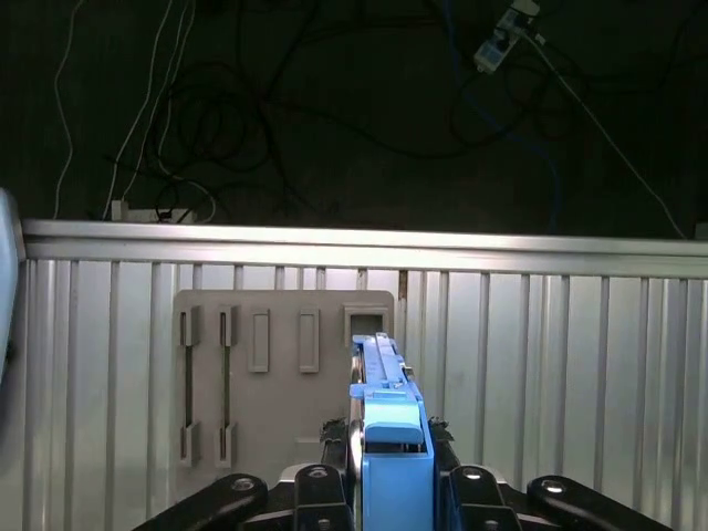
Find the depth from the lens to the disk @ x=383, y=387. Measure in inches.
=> Around 6.2 inches.
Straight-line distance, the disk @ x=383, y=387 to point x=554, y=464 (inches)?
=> Around 14.2 inches.
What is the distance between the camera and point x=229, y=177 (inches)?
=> Around 49.2 inches.
